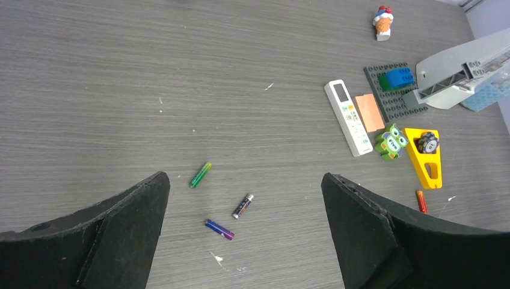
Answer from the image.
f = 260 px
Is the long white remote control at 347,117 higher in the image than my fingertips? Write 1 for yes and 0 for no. 1
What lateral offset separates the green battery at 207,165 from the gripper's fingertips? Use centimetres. 6.5 to the left
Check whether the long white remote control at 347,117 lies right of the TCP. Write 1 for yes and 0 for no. 1
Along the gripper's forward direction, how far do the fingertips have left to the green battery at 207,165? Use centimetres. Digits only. 14.0
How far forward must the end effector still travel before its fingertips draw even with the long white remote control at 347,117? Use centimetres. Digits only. 26.7
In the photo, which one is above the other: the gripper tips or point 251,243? the gripper tips
